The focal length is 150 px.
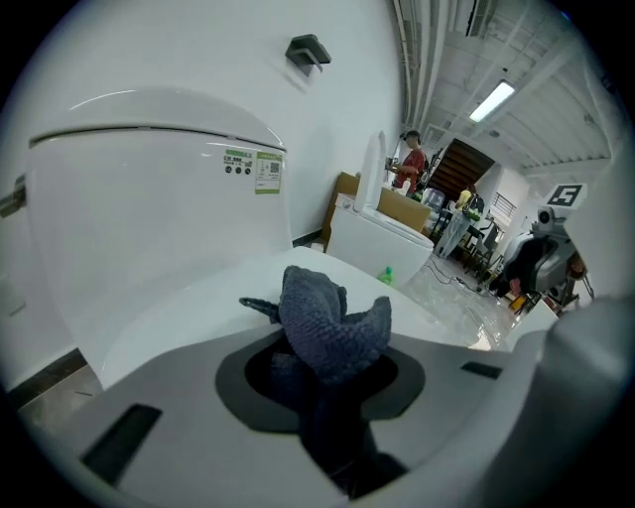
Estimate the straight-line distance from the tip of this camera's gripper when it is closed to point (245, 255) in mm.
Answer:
201

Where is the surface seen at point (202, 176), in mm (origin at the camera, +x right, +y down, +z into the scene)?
(-144, -96, 150)

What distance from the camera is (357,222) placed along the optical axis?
2.821 ft

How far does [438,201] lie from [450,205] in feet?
1.290

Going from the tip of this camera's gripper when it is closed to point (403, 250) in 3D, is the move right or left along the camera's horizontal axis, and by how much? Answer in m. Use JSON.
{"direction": "right", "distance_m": 0.476}

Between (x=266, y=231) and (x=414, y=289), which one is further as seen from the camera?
(x=414, y=289)

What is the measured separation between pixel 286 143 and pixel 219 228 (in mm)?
594

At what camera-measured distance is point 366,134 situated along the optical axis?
4.198 feet

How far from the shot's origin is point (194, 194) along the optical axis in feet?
0.490

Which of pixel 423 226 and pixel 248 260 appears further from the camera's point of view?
pixel 423 226

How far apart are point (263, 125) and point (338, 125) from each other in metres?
0.944

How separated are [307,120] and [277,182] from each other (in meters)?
0.618

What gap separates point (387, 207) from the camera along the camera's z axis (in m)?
1.097

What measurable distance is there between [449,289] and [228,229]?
209.0 centimetres

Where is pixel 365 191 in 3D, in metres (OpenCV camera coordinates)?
(0.272, -0.336, 0.782)

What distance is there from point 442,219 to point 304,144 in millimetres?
3666

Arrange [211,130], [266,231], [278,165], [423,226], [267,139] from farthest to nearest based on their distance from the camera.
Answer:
[423,226]
[266,231]
[278,165]
[267,139]
[211,130]

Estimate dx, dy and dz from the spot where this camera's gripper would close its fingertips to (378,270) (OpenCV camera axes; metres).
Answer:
(0.371, 0.061, 0.767)

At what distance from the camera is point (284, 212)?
29.9 cm

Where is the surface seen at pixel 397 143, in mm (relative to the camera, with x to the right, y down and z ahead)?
(2222, -3006, 3303)

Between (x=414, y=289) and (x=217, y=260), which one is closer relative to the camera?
(x=217, y=260)

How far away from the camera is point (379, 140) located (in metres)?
0.800

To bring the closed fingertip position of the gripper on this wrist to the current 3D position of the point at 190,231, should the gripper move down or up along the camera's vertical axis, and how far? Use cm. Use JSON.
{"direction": "up", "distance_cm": 8.0}

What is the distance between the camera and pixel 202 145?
13.2cm

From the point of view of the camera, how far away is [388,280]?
828 millimetres

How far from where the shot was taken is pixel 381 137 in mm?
800

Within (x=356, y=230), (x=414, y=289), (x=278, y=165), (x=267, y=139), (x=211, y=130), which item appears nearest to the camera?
(x=211, y=130)
